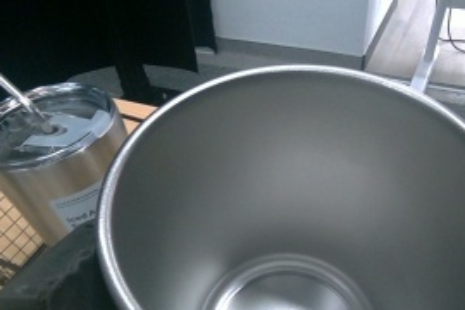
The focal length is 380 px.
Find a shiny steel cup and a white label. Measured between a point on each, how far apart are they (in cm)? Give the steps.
Shiny steel cup: pixel (47, 167), depth: about 21.0 cm
White label: pixel (74, 207), depth: about 23.1 cm
Offset in the image plane: about 2.3 cm
Depth offset = 23.1 - 21.0 = 2.1 cm
Straight-line distance = sqrt(offset in the image plane^2 + depth offset^2) = sqrt(2.3^2 + 2.1^2) = 3.1 cm
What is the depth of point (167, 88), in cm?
169.2
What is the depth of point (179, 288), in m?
0.100
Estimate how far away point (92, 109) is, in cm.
23.9
